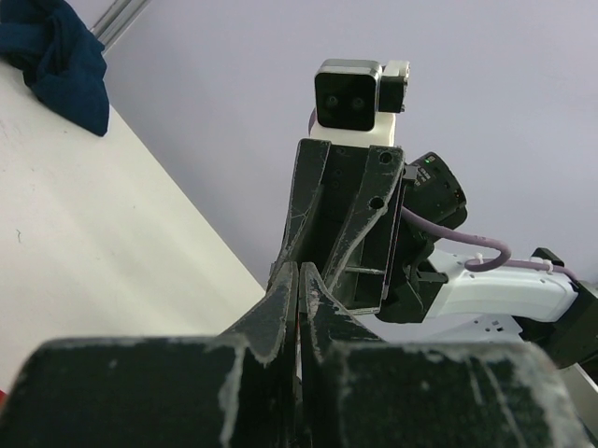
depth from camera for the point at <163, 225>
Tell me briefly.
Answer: Somewhere near 59.0 cm.
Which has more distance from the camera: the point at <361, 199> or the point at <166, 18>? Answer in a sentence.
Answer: The point at <166, 18> sits farther back.
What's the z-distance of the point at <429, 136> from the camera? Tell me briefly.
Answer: Somewhere near 69.4 cm.
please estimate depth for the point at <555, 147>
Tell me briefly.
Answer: 66.4 cm or so.
